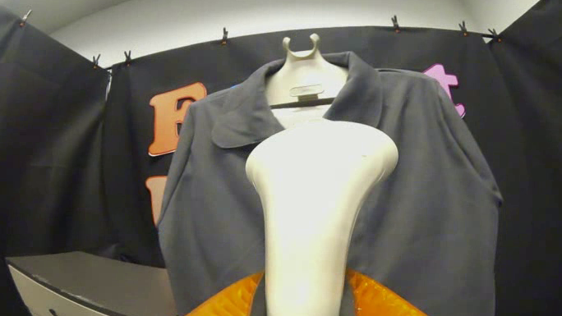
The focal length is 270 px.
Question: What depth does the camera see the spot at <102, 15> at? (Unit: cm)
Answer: Its depth is about 164.7 centimetres.

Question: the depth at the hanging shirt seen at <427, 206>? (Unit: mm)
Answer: 290 millimetres.

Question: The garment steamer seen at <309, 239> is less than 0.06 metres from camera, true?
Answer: No

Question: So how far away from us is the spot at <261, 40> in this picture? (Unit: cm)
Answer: Around 117.0 centimetres.

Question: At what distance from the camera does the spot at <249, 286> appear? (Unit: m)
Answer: Depth: 0.116 metres.

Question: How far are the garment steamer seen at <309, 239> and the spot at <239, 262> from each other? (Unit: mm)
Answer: It's about 220 millimetres.

